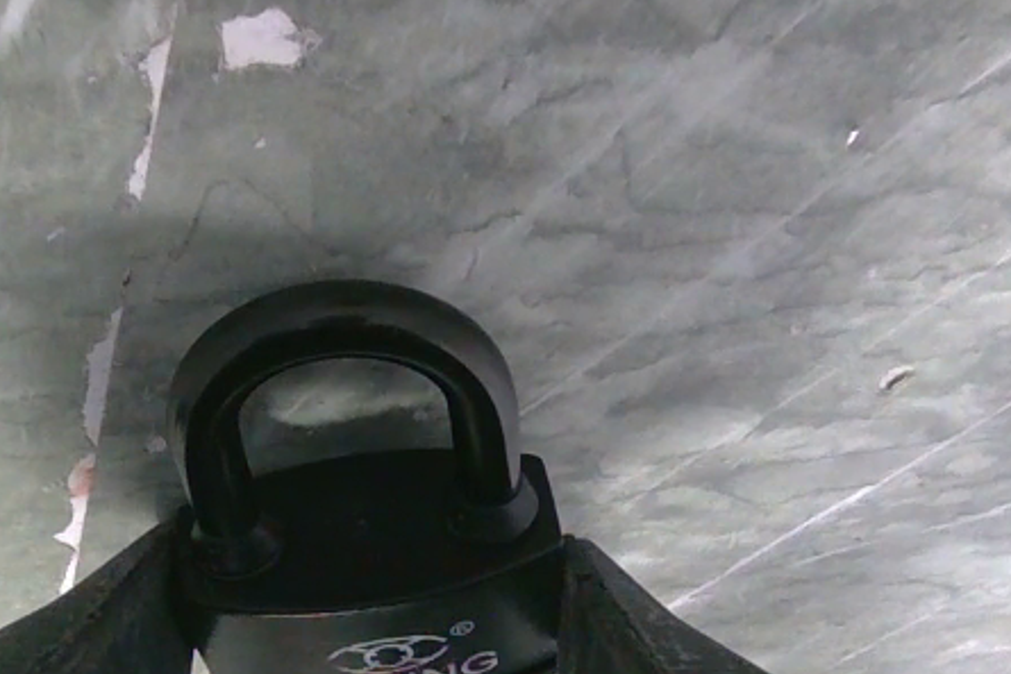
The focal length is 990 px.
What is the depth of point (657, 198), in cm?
11.3
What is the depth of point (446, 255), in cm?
11.4
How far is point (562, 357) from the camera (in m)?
0.13
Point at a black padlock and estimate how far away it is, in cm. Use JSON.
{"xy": [366, 566], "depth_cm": 12.9}
